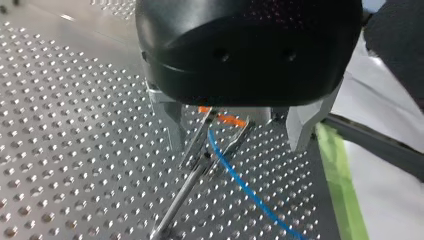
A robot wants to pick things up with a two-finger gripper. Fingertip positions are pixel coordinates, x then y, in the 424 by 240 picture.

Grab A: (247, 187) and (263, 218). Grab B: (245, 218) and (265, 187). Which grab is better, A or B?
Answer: B

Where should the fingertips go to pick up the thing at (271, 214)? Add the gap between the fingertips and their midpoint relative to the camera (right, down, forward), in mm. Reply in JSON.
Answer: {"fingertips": [[253, 215], [263, 200]], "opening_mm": 30, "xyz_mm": [51, 94, 364]}

